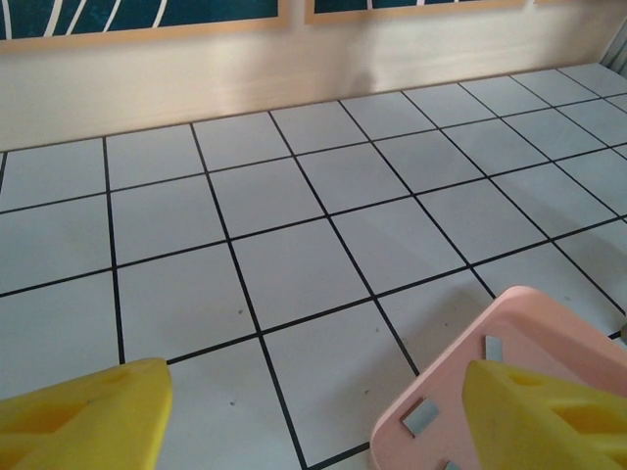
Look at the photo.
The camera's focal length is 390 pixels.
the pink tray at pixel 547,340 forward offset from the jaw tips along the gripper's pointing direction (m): 0.163
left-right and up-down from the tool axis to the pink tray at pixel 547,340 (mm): right by 179, down by 131
